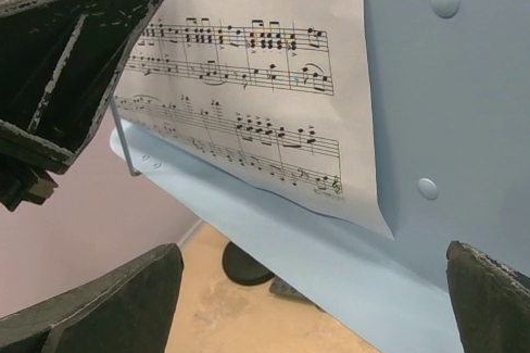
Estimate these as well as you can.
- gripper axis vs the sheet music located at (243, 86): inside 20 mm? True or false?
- false
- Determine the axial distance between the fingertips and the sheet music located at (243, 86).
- 8.5 cm
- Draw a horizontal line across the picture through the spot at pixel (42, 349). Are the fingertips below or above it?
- above
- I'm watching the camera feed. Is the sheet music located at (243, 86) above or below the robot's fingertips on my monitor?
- above
